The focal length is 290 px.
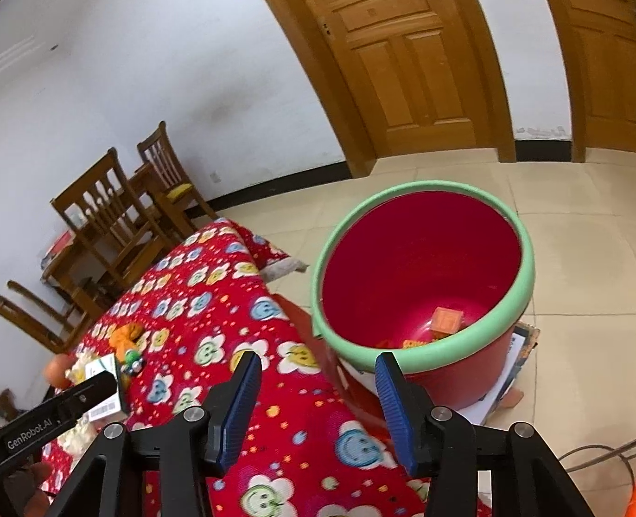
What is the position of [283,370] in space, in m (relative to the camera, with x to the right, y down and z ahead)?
(-0.026, 0.082, 0.200)

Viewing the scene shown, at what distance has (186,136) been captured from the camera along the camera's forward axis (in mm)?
1938

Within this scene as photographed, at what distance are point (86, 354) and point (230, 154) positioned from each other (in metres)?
1.894

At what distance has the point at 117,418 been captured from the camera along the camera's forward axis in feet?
0.726

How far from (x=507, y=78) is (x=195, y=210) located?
2.566 metres

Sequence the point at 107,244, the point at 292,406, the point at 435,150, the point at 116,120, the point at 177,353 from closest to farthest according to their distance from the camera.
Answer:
the point at 292,406
the point at 177,353
the point at 107,244
the point at 435,150
the point at 116,120

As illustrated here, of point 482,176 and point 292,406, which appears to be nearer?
point 292,406

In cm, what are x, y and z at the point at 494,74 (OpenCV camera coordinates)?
(81.4, -88.8, 95.3)

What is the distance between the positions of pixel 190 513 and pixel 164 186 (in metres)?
2.128

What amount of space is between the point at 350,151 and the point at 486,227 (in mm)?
1446

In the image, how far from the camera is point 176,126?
1.889 meters

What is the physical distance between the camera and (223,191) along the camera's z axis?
2.265 m

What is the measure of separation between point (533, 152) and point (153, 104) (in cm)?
258.8

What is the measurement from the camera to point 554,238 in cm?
78.6

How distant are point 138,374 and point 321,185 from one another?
172.5 cm

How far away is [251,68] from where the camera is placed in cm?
140.7

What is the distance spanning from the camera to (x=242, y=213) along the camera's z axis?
83.65 inches

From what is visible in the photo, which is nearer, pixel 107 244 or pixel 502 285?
pixel 502 285

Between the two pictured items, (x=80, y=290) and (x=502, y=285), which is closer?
(x=502, y=285)

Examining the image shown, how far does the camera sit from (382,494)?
0.111 m

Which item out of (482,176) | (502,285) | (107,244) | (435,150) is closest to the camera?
(502,285)

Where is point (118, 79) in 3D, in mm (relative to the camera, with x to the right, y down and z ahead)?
(-1679, -1574, 1636)

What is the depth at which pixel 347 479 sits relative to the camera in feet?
0.403
